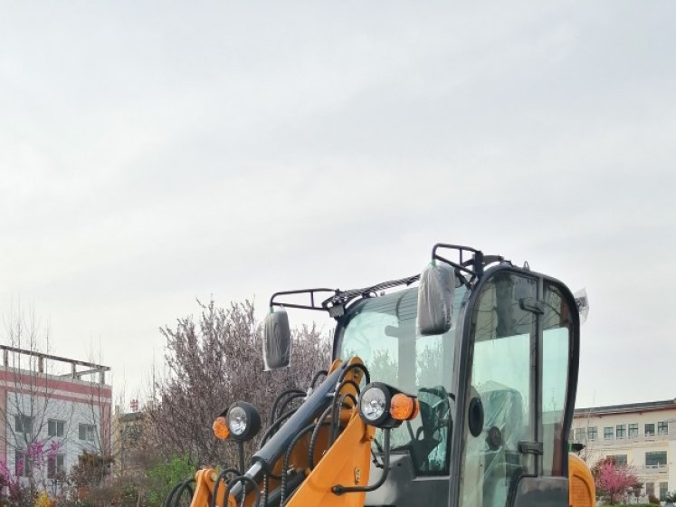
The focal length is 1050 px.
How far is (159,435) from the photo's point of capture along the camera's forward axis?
1848 cm

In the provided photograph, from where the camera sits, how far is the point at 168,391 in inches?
734

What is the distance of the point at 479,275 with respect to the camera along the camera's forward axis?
6.33 metres

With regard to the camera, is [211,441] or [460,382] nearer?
[460,382]

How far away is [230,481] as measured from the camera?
5.88 meters

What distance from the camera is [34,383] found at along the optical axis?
3499cm

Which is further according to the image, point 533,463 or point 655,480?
point 655,480

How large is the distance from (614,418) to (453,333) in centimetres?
7341

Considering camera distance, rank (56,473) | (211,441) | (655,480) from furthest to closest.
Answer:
(655,480) → (56,473) → (211,441)

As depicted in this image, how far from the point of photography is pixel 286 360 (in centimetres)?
745

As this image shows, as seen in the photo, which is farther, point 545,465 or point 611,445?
point 611,445

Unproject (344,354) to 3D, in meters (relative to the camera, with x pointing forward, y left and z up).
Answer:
(7.34, -0.04, -0.71)

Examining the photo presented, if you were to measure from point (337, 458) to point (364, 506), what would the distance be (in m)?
0.60

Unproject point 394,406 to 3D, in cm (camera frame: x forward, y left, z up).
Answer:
(550, -29, -80)

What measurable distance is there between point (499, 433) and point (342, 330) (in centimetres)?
153

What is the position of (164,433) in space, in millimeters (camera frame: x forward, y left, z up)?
(17856, 2975, -3077)

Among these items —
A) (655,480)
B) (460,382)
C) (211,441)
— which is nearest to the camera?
(460,382)

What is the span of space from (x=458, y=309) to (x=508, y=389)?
604 mm

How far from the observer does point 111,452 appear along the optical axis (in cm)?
3228

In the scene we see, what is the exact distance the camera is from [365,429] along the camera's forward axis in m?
5.82

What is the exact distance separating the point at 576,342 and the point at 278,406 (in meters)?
2.05

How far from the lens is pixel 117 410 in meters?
33.1

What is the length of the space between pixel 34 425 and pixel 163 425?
2290 cm
